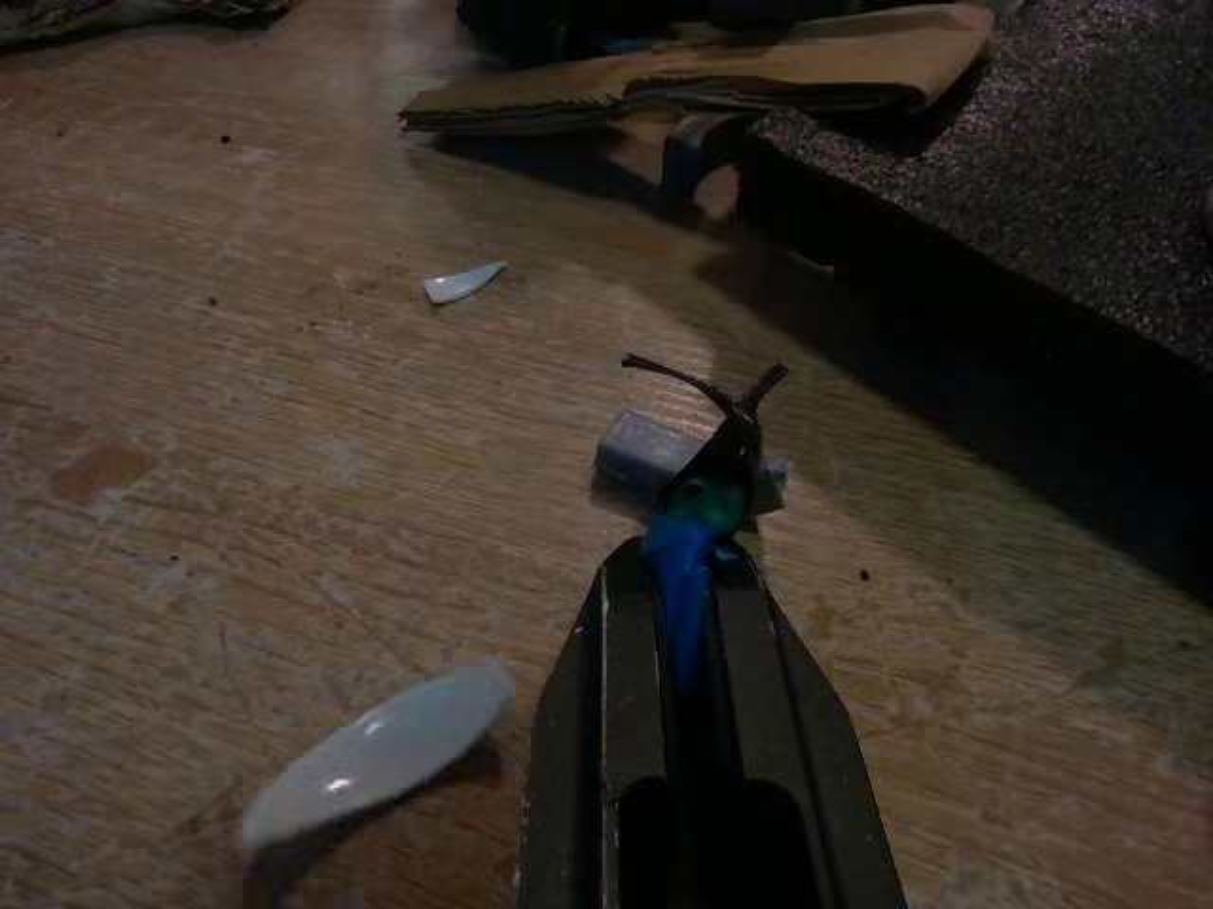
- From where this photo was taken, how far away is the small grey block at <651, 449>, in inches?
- 5.0 inches or so.
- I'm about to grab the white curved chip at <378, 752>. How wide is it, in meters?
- I'd put it at 0.011 meters.
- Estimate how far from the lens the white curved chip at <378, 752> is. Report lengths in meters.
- It's roughly 0.097 meters from the lens.
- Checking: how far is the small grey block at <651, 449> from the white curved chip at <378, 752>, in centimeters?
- My estimate is 6.1 centimeters.
